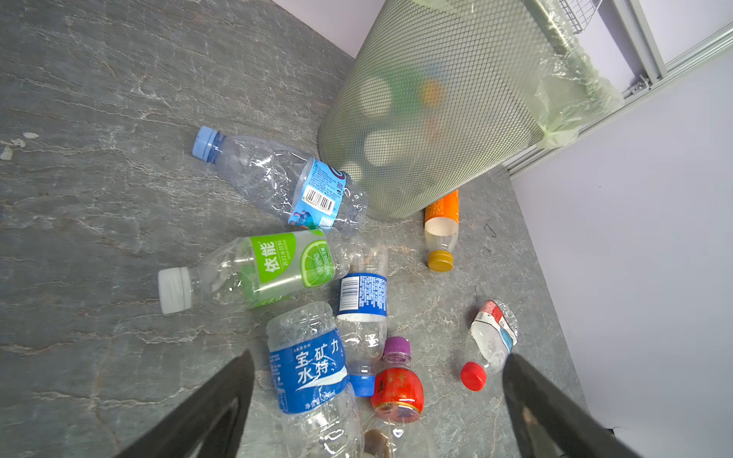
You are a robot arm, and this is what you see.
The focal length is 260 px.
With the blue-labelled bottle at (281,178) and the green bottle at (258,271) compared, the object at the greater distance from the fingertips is the blue-labelled bottle.
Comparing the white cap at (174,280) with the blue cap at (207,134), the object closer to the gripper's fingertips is the white cap.
